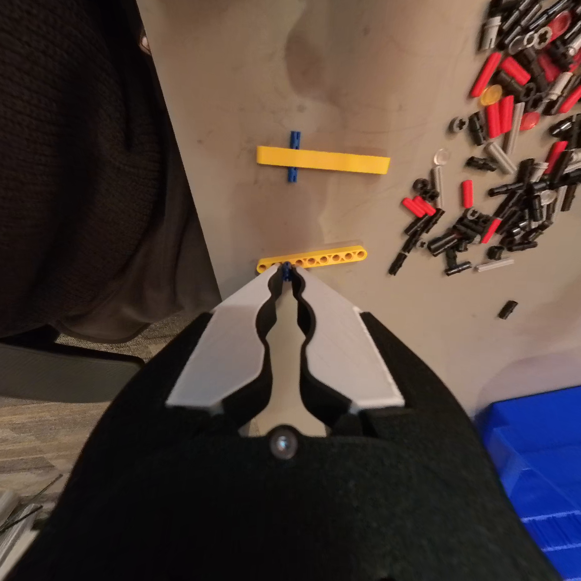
**Question:** Which of pixel (429, 294) or pixel (483, 201) is the shorter distance from the camera?
**Answer:** pixel (483, 201)

**Question:** Which of pixel (541, 13) or pixel (27, 233) is the shorter distance from the camera?
**Answer:** pixel (541, 13)

**Question:** Which of pixel (157, 101) or pixel (318, 58) is the shorter distance from the camera?
**Answer:** pixel (318, 58)

